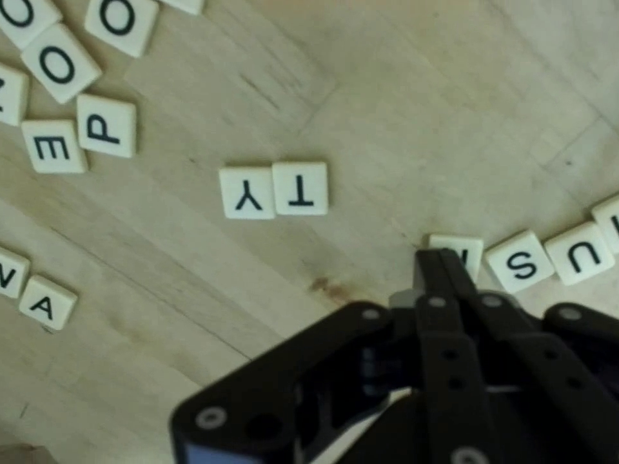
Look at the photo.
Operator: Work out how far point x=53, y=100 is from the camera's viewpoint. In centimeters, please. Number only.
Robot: 16.8
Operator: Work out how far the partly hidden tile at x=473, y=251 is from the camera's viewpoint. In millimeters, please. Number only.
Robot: 166
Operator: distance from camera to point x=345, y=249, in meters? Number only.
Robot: 0.175
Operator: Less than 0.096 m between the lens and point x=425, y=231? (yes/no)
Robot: No.
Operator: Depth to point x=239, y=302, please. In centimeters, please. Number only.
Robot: 19.2
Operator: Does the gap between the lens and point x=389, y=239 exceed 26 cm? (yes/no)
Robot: No.
